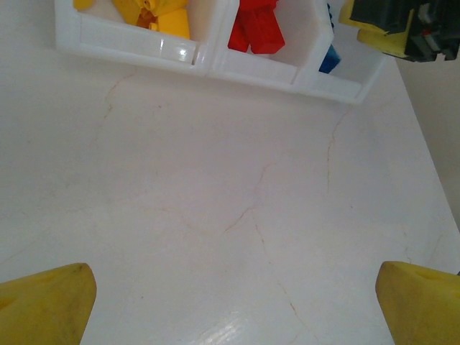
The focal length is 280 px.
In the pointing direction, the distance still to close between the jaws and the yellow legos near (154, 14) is 20.2 cm.
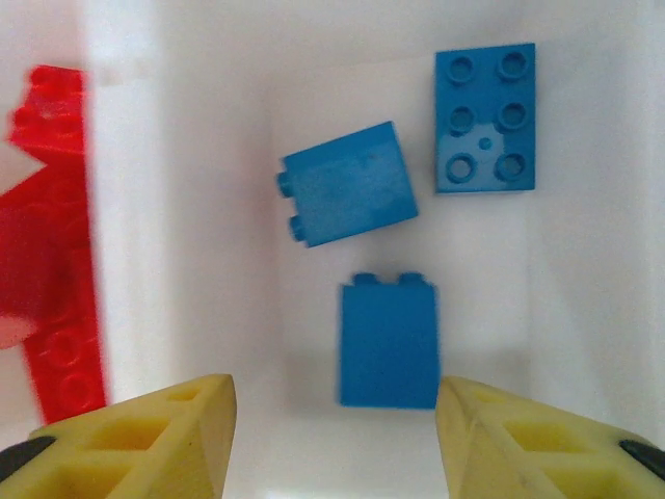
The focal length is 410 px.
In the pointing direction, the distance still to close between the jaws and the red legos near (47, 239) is 4.6 cm.
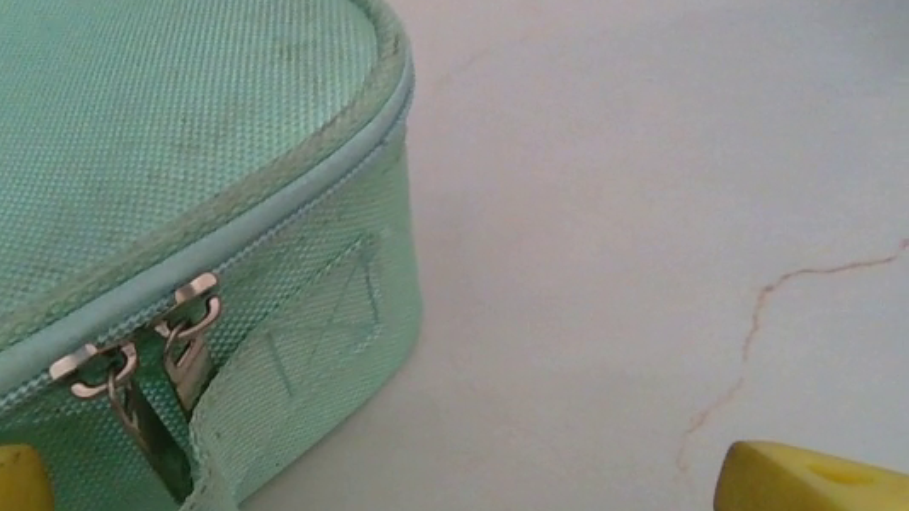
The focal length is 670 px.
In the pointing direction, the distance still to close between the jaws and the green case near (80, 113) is 5.7 cm.
